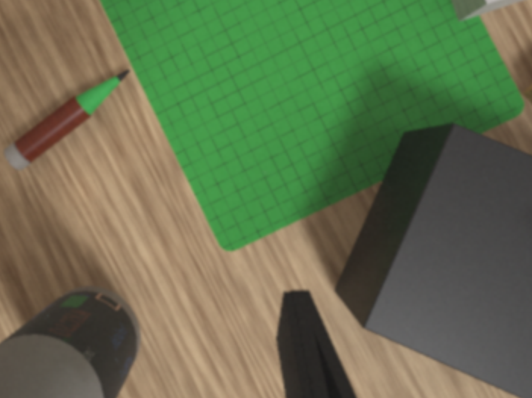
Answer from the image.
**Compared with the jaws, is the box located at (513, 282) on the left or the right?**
right

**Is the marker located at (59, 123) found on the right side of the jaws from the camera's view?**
No.

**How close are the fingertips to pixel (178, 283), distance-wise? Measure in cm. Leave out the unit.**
28

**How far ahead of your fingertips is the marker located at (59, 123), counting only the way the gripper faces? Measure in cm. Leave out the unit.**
24

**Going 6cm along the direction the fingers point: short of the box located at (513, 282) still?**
Yes.

